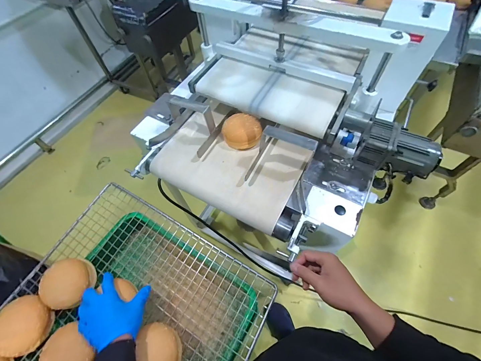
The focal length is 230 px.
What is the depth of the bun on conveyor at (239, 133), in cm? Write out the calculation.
Edges: (221, 131), (262, 131)
True span ≈ 11.2 cm
Span in pixels = 262 − 221 = 41 px
Distance from the camera = focal length × true span / span in pixels = 230 × 11.2 / 41 = 62.8 cm
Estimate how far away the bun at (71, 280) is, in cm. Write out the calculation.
Edges: (39, 283), (95, 283)
True span ≈ 12.7 cm
Span in pixels = 95 − 39 = 56 px
Distance from the camera = focal length × true span / span in pixels = 230 × 12.7 / 56 = 52.2 cm
